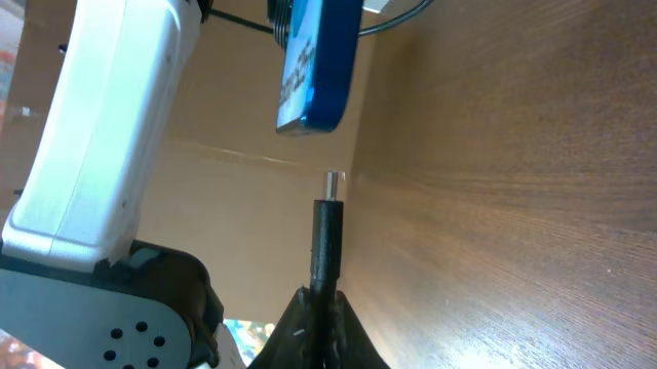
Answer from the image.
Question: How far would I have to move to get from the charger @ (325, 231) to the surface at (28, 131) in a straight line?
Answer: 85.5 cm

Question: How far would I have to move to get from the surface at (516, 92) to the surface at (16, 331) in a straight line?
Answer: 42.8 cm

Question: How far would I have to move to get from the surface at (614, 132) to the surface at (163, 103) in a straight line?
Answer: 31.2 cm

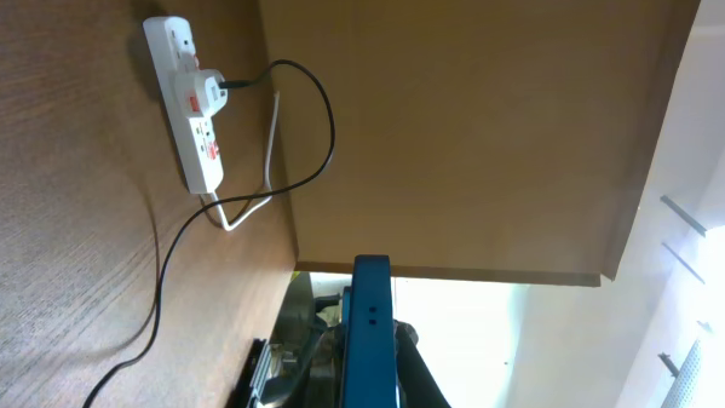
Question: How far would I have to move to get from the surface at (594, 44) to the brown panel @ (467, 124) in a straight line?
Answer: 27.1 cm

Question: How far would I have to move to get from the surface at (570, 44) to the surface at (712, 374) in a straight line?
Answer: 264.6 cm

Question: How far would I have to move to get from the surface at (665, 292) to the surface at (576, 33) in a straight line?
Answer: 290.6 cm

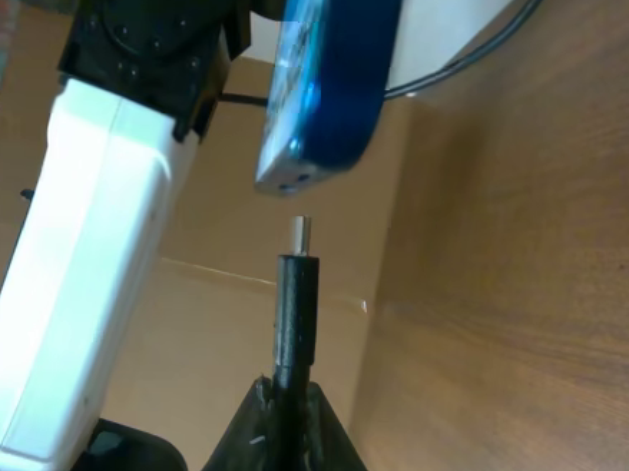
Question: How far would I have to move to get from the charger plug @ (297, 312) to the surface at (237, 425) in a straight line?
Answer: 2.7 cm

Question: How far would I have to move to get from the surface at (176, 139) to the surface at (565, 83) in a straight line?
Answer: 39.9 cm

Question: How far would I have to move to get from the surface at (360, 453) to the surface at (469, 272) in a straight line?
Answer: 38.5 cm

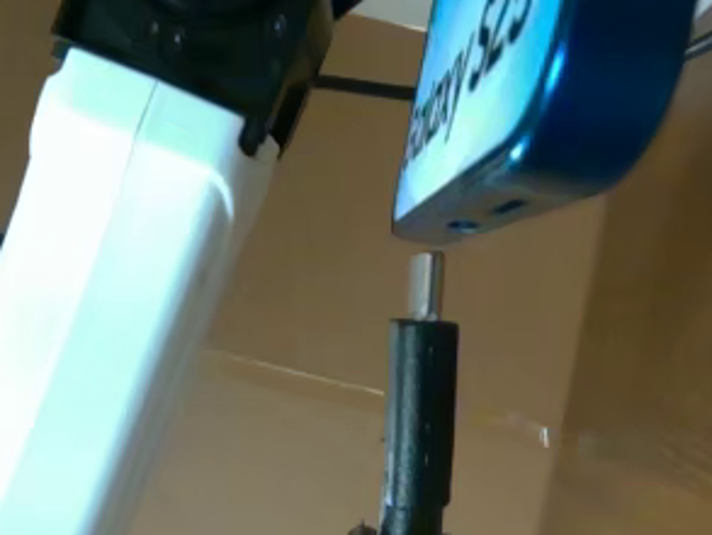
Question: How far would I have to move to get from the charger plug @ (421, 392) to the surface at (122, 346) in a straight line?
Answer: 13.6 cm

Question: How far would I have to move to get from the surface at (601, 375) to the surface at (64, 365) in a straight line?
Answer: 63.6 cm

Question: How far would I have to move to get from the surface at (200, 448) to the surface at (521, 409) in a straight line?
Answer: 34.3 cm

